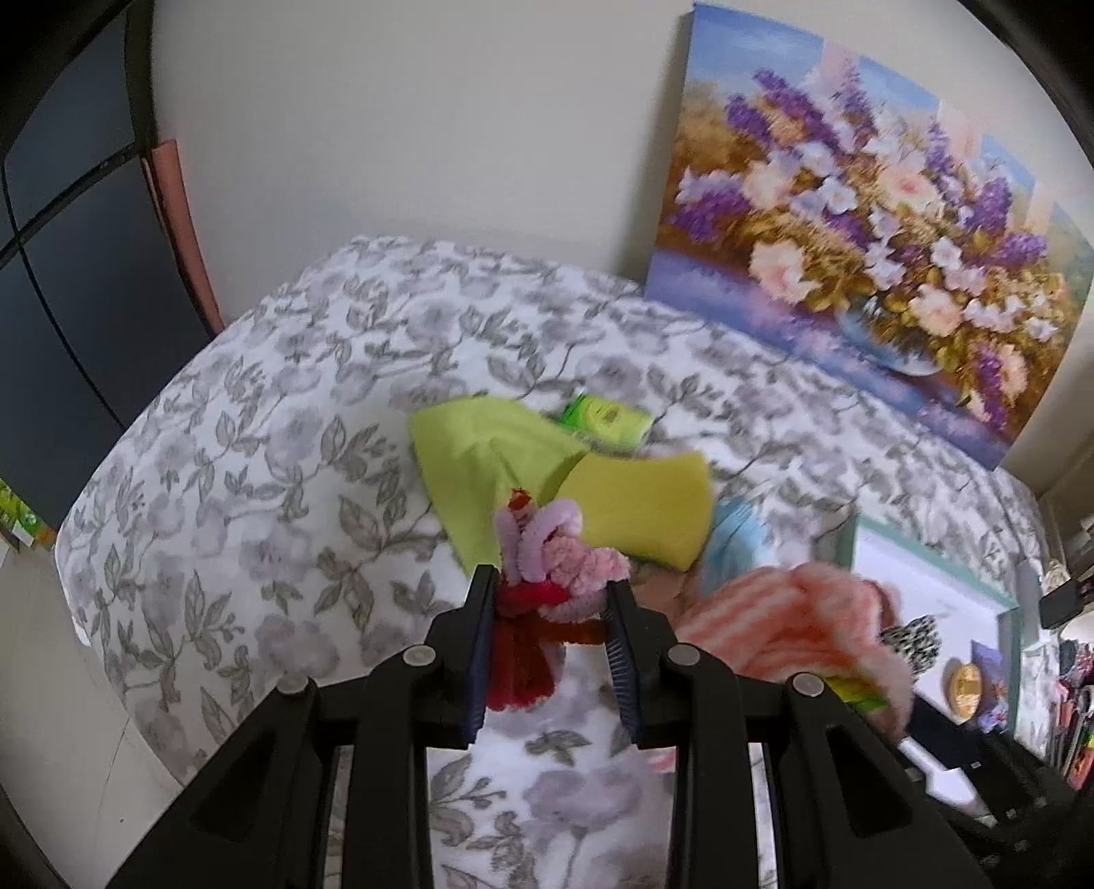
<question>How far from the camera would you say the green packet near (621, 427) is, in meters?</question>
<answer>The camera is 0.316 meters from the green packet near (621, 427).</answer>
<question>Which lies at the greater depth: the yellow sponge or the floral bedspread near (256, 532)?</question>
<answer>The floral bedspread is the more distant one.</answer>
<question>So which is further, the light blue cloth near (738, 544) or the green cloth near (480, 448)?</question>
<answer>The green cloth is the farther one.</answer>
